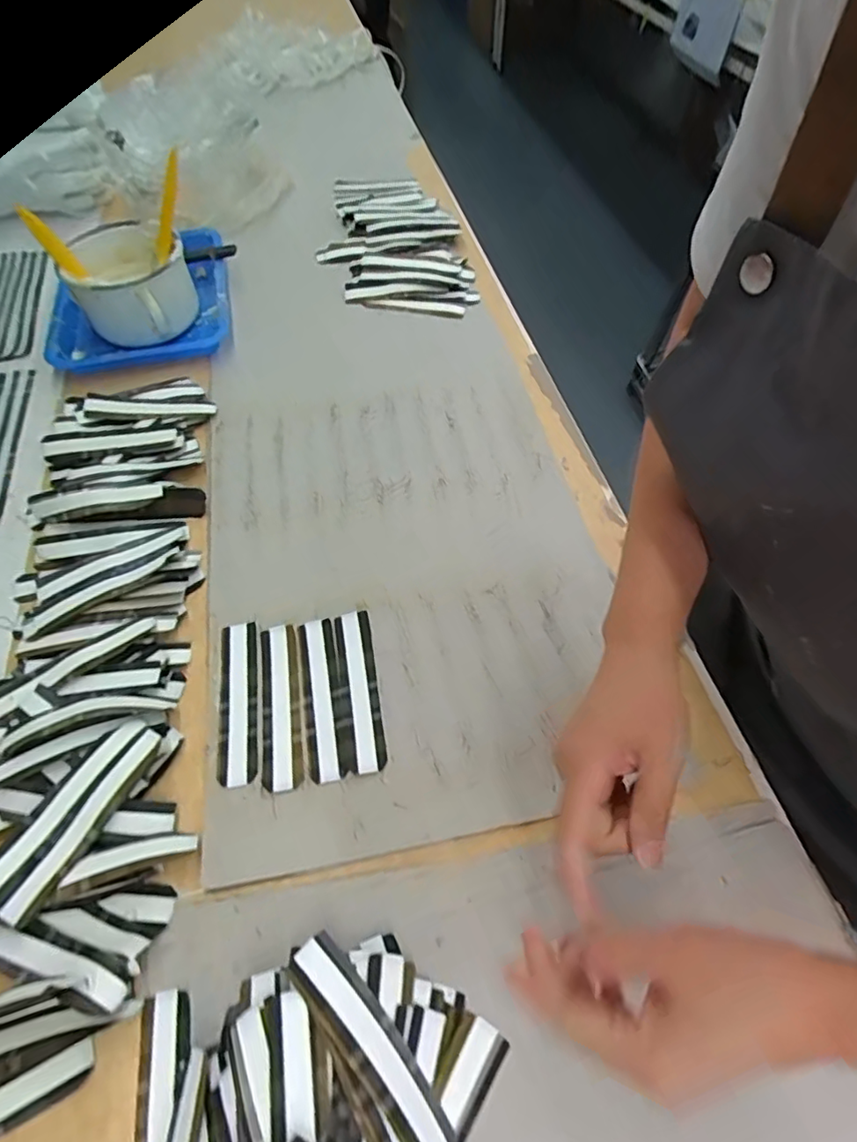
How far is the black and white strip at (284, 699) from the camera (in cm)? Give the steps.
Endpoints: (281, 626), (281, 793)
Physical size ≈ 14.0 cm
Size in pixels = 793 - 626 = 167 px
Focal length ≈ 580 px
Depth = focal length * physical size / size in pixels = 580 * 14.0 / 167 = 48.6 cm
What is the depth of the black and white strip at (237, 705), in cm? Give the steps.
Endpoints: (237, 624), (237, 787)
Physical size ≈ 13.8 cm
Size in pixels = 787 - 624 = 163 px
Depth = focal length * physical size / size in pixels = 580 * 13.8 / 163 = 49.1 cm
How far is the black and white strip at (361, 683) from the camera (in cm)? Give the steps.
Endpoints: (350, 612), (373, 774)
Physical size ≈ 13.8 cm
Size in pixels = sqrt((373 - 350)^2 + (774 - 612)^2) = 164 px
Depth = focal length * physical size / size in pixels = 580 * 13.8 / 164 = 48.8 cm
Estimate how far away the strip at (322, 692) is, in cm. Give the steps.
Endpoints: (314, 621), (328, 783)
Physical size ≈ 13.9 cm
Size in pixels = sqrt((328 - 314)^2 + (783 - 621)^2) = 163 px
Depth = focal length * physical size / size in pixels = 580 * 13.9 / 163 = 49.5 cm
